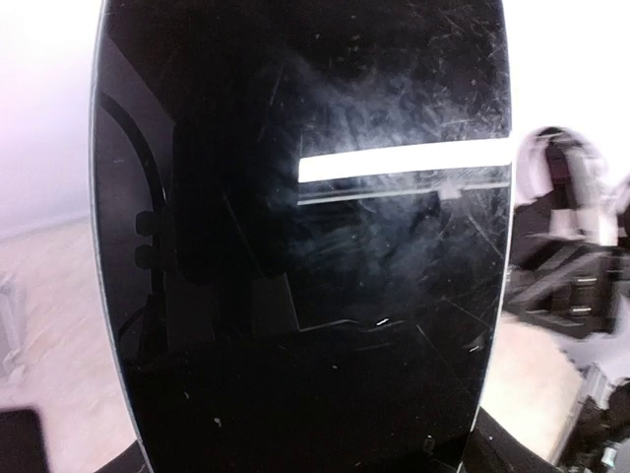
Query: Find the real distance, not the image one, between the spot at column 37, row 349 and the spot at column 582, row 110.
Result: My estimate is 37.2 inches.
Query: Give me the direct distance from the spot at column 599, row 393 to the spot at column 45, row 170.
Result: Close to 42.5 inches.
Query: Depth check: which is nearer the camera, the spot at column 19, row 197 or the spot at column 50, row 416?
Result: The spot at column 50, row 416 is nearer the lens.
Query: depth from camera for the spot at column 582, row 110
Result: About 19.8 inches.
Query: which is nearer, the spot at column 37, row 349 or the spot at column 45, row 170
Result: The spot at column 37, row 349 is closer to the camera.
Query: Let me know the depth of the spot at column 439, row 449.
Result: Roughly 2.5 inches.
